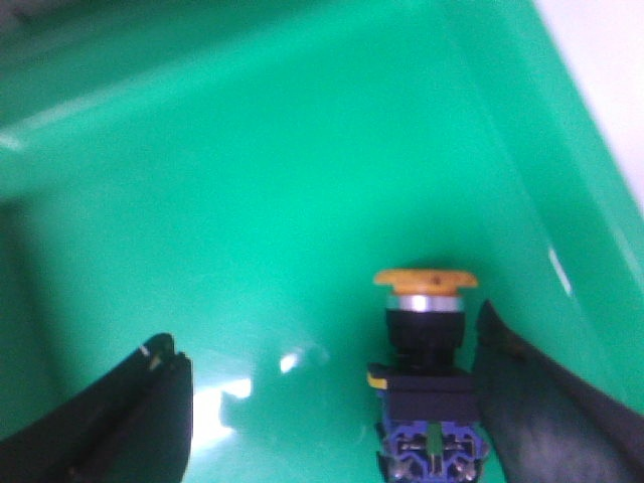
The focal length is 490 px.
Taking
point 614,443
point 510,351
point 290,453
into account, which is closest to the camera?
point 614,443

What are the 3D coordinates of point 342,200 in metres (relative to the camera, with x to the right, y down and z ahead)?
(0.011, -0.013, 0.223)

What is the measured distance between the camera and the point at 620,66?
218 millimetres

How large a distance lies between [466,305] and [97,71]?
18.8 cm

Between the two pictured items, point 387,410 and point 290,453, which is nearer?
point 387,410

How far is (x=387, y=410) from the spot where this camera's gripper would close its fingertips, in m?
0.067

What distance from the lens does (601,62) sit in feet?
0.722

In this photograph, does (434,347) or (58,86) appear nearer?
(434,347)

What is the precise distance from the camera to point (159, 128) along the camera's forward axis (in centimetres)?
23.0

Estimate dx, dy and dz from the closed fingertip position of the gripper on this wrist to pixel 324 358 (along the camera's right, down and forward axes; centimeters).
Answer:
(-0.1, 2.2, 9.3)

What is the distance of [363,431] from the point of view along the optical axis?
7.99 inches

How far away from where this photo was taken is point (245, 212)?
222 millimetres

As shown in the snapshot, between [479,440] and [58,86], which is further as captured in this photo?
[58,86]

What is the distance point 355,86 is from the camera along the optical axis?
23.3 cm

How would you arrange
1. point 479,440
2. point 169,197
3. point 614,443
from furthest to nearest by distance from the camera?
point 169,197 → point 479,440 → point 614,443

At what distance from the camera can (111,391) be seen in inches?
3.40

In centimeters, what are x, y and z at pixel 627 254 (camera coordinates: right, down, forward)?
(10.4, 0.8, 16.8)

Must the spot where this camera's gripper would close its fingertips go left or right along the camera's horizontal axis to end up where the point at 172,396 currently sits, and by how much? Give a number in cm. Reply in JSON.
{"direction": "left", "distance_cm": 3.4}

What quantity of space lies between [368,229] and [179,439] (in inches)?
5.14

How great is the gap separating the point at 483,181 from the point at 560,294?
57 mm

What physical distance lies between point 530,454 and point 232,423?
141mm

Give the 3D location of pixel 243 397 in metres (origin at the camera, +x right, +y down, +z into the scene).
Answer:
(-0.031, 0.070, 0.206)

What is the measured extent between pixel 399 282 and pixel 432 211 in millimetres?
52

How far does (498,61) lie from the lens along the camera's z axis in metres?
0.200

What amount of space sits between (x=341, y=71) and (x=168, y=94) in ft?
0.266

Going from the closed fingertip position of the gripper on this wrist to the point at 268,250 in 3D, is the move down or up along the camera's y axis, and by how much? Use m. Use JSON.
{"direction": "up", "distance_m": 0.023}

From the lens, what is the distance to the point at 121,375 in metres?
0.092
